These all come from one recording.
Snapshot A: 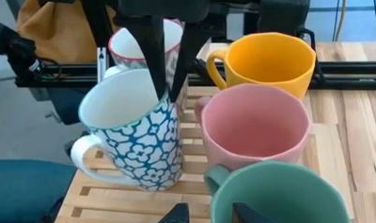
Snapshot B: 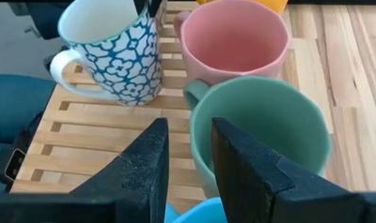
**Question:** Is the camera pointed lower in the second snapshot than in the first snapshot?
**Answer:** Yes

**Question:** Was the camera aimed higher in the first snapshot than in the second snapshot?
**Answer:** Yes

